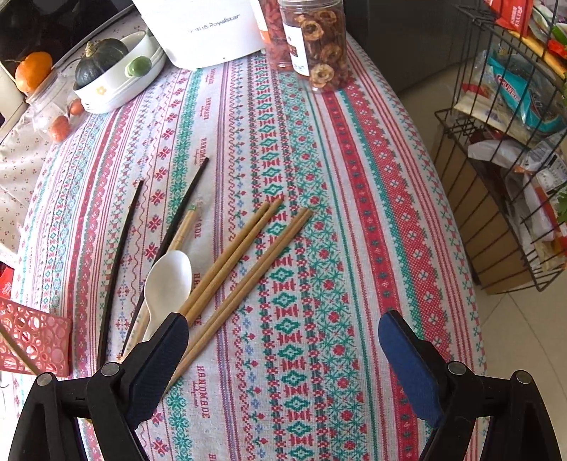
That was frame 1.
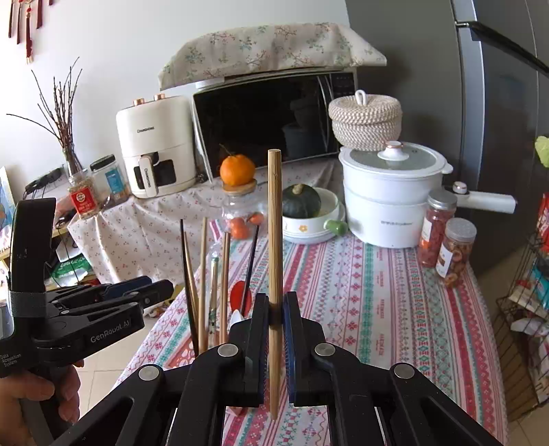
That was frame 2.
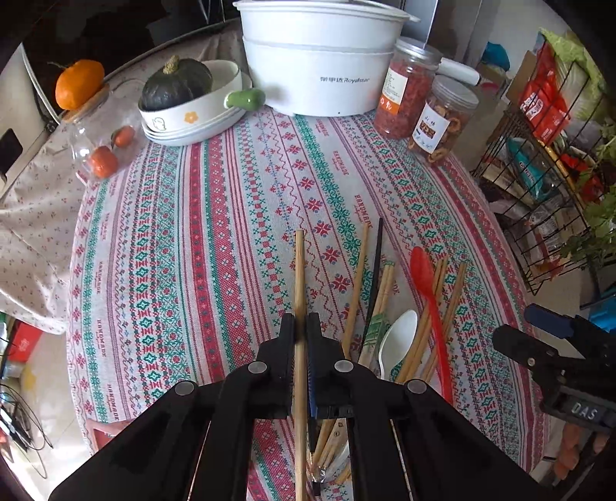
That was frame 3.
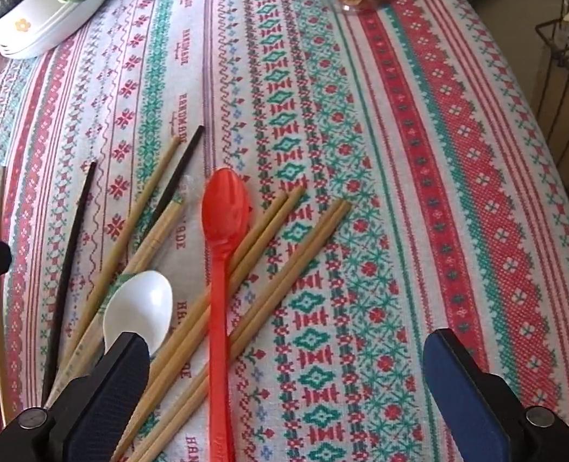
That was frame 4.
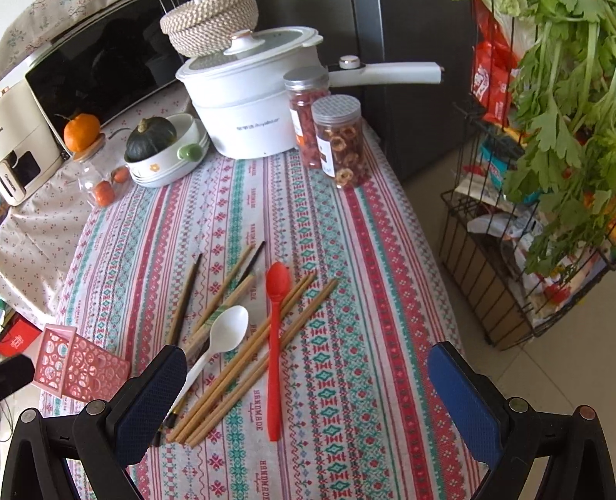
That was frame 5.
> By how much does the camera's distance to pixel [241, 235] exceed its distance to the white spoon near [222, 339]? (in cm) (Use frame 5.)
Roughly 9.0 centimeters farther from the camera.
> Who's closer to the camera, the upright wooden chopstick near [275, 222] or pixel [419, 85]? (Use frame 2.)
The upright wooden chopstick near [275, 222] is closer.
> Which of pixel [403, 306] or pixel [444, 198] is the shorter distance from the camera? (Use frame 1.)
Pixel [403, 306], it seems.
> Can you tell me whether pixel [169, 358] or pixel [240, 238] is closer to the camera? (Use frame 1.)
Pixel [169, 358] sits closer.
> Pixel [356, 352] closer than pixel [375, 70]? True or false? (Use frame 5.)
true
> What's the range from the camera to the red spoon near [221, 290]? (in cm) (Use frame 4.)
I'd estimate 19.4 centimeters.
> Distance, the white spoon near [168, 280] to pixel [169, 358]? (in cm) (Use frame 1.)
Around 11.1 centimeters.
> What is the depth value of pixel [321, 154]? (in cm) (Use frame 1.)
Looks like 21.6 centimeters.
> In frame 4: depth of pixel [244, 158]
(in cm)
Its depth is about 22.9 centimeters.
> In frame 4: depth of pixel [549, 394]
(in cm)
The depth is 13.2 centimeters.
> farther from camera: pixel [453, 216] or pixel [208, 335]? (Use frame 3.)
The more distant is pixel [453, 216].
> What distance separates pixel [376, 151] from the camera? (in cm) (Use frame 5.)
42.6 centimeters, roughly.
